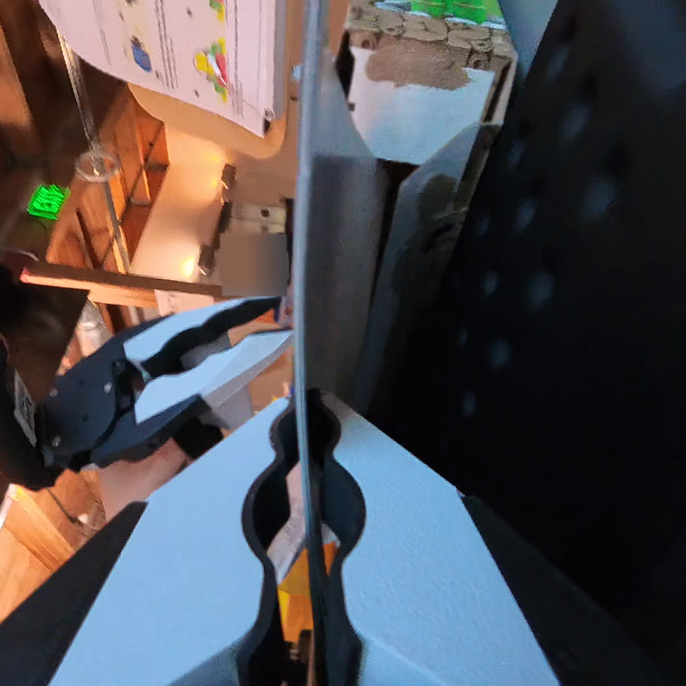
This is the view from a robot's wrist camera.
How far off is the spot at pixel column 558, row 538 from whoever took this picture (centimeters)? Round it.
10
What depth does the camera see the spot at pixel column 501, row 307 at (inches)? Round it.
5
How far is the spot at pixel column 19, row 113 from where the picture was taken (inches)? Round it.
180
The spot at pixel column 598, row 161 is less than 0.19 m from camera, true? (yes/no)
Yes.
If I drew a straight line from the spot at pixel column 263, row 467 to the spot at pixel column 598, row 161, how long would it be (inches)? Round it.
3
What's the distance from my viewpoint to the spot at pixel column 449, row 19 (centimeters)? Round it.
22
